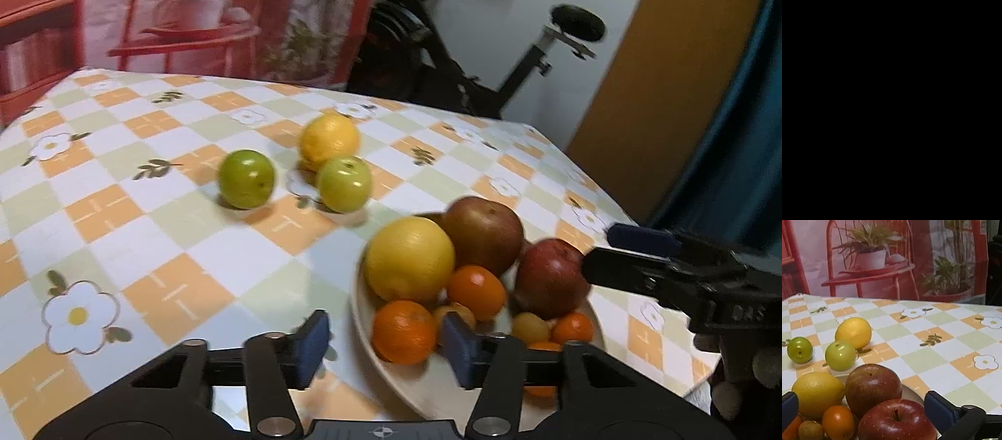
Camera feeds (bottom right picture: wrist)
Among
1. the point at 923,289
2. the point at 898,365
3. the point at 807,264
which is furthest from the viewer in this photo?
the point at 923,289

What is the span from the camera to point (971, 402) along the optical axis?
0.848 ft

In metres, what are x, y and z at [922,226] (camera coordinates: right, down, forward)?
(0.161, -0.507, 1.036)

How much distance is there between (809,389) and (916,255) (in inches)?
38.87

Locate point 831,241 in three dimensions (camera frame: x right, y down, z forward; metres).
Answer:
(-0.251, -0.386, 0.910)

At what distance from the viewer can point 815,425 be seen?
21.4 cm

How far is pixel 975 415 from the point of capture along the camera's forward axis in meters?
0.085

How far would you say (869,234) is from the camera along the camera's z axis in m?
0.962

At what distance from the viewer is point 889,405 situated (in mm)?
191

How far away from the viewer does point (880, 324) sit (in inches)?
18.61

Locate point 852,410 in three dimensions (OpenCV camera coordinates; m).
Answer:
(-0.040, 0.083, 0.224)

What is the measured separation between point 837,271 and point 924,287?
46.1 cm

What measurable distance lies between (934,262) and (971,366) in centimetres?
92.0

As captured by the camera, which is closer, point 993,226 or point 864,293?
point 864,293

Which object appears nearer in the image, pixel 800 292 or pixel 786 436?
pixel 786 436

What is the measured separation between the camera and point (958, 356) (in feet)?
1.133

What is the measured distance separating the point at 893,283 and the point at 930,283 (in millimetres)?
208

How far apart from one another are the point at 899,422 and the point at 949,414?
77 millimetres

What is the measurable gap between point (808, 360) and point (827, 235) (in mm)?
711

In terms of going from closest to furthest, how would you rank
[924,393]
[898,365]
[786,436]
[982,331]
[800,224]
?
[786,436]
[924,393]
[898,365]
[982,331]
[800,224]

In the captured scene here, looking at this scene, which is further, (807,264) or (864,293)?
(864,293)

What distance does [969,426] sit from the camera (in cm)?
7.6

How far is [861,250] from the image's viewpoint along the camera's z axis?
0.980m
